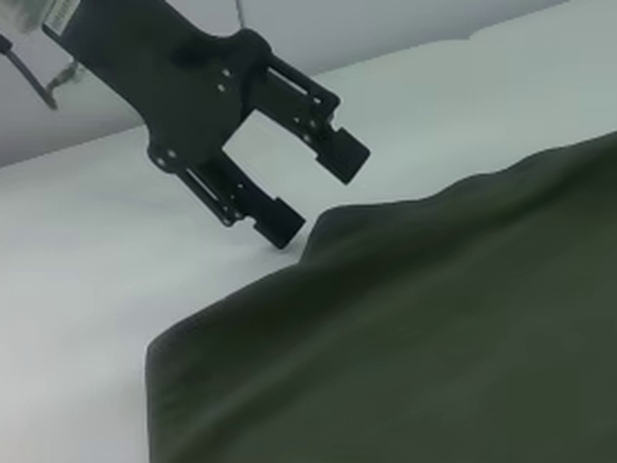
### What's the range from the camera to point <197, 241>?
Approx. 67.2 cm

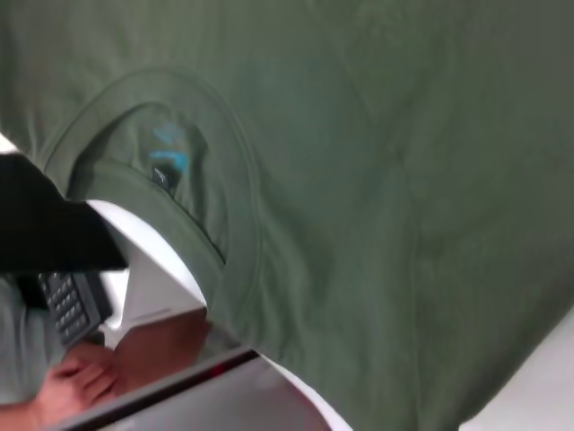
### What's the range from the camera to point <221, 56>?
Approx. 28.8 cm

